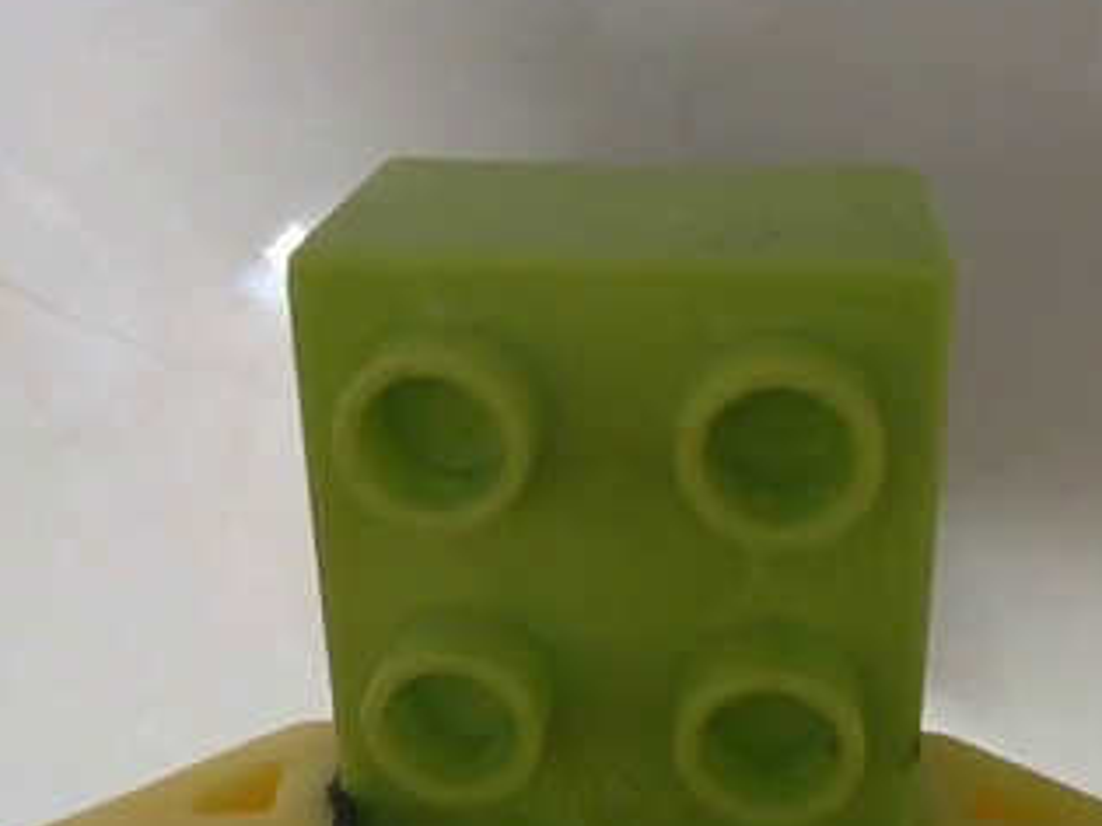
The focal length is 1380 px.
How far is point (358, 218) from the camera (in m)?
0.072
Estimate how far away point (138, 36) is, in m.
0.110
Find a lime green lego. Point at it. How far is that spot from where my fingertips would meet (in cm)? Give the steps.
Where the fingertips would meet: at (625, 807), depth ~ 9.4 cm
Lime green lego: at (624, 411), depth ~ 6.6 cm
Ahead = object depth - fingertip depth = 6.6 - 9.4 = -2.8 cm
Right of the fingertips ~ 0.0 cm
Down from the fingertips ~ -2.9 cm
Straight-line distance = sqrt(ahead**2 + right**2 + down**2) = sqrt((-2.8)**2 + 0.0**2 + (-2.9)**2) = 4.0 cm
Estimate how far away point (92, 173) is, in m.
0.115
